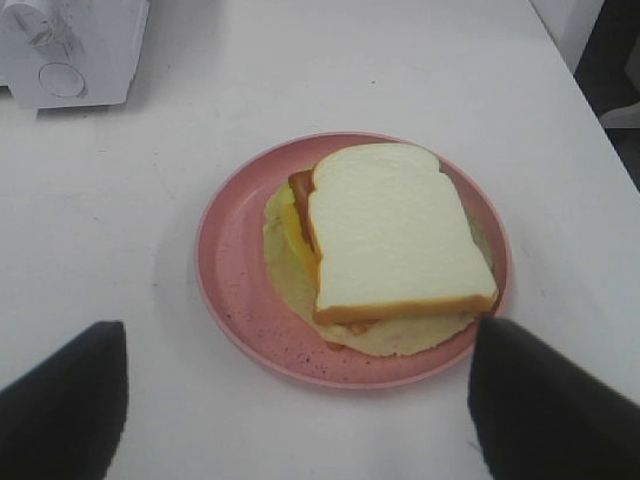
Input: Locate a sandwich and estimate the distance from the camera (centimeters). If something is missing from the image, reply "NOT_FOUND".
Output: (392, 244), 37.2 cm
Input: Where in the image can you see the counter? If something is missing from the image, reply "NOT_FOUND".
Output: (99, 219)
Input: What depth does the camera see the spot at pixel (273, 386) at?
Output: Approximately 37.2 cm
